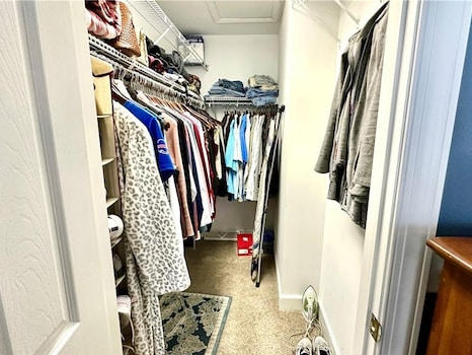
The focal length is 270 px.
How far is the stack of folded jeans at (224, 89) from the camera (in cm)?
266.2
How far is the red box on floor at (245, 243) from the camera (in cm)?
278.5
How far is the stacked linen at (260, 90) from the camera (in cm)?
260.9
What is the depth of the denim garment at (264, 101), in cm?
259.0
